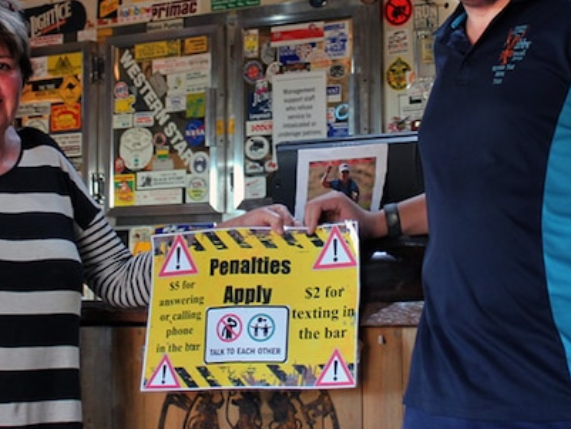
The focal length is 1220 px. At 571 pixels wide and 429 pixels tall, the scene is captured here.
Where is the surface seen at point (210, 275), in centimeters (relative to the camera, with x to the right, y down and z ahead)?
(-15, 12, 237)

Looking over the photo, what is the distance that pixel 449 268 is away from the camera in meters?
1.73

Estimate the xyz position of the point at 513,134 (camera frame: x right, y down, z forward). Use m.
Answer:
(0.30, -0.11, 1.64)

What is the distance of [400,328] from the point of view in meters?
2.22

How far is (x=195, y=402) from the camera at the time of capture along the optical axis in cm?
241

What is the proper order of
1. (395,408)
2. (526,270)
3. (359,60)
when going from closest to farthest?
(526,270)
(395,408)
(359,60)

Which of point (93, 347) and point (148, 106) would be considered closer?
point (93, 347)

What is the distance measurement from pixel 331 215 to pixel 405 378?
0.32m

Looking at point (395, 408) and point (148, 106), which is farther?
point (148, 106)

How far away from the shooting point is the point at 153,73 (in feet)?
18.6

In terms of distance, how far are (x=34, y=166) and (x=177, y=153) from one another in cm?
334

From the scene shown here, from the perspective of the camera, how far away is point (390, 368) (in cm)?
223

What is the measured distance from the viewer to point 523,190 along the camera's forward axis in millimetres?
1642

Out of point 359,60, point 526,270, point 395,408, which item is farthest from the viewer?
point 359,60

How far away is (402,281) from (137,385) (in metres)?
0.60

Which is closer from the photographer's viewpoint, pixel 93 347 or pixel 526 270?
pixel 526 270

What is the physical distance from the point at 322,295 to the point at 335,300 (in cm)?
3

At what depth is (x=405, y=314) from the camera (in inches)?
86.7

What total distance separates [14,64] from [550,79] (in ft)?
3.25

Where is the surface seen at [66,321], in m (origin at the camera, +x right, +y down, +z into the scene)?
(-0.39, 0.19, 2.18)

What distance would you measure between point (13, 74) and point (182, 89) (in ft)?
11.2

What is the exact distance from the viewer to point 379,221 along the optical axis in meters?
2.25

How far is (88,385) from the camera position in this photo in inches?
101
